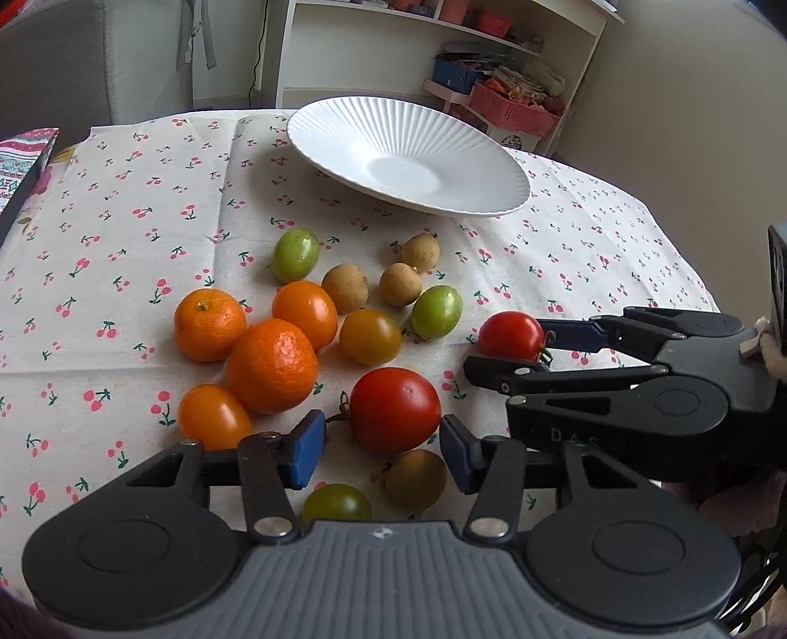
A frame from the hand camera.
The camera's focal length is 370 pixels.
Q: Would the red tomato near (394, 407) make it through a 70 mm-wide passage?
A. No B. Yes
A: B
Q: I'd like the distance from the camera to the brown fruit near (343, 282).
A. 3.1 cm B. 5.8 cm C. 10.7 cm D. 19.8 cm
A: D
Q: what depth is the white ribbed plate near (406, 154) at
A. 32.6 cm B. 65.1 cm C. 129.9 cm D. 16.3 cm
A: A
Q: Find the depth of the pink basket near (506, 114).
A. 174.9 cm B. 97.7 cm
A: B
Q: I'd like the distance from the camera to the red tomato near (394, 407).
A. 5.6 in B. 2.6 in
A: A
